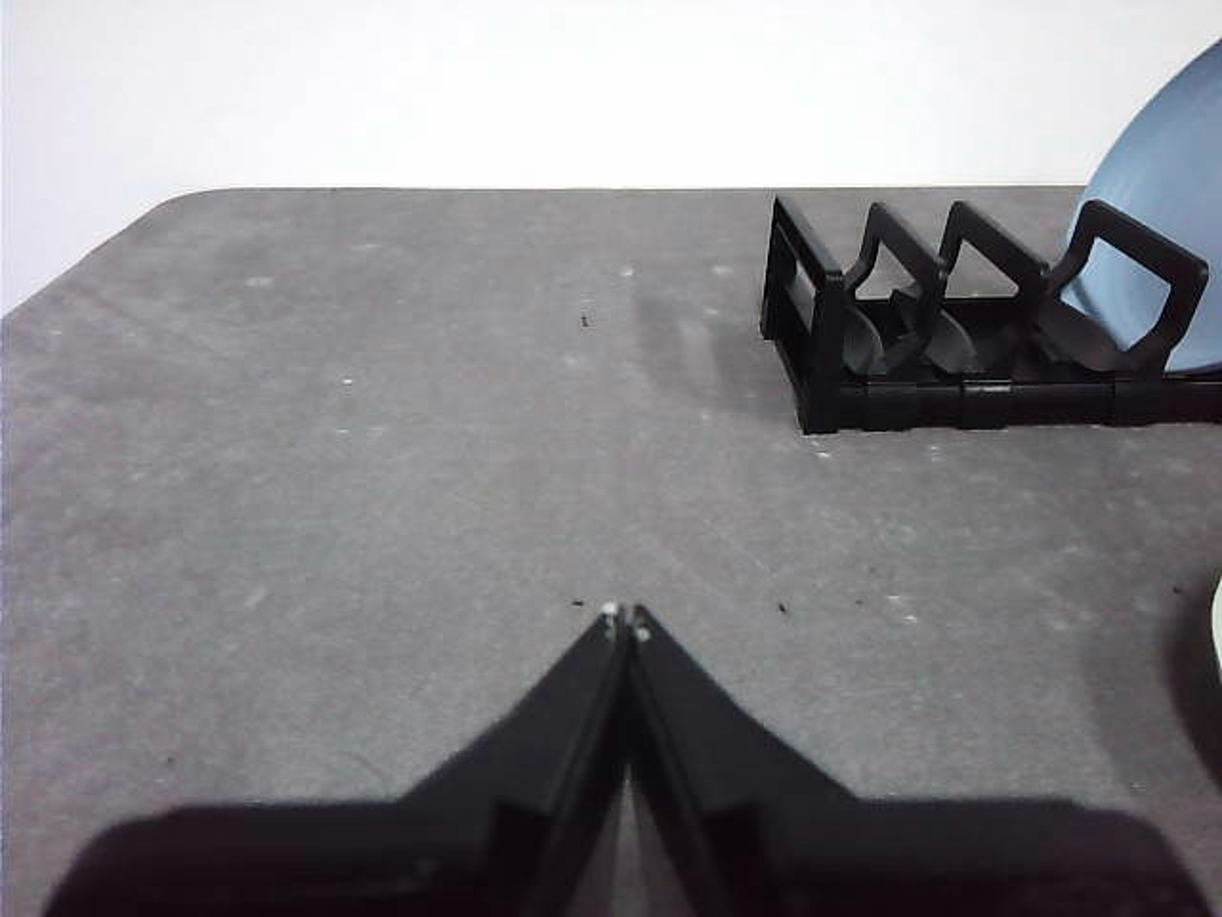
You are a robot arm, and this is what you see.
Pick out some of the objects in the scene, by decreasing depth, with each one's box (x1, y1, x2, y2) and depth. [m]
light blue plate: [1064, 42, 1222, 371]; 0.479 m
black dish rack: [762, 197, 1222, 434]; 0.405 m

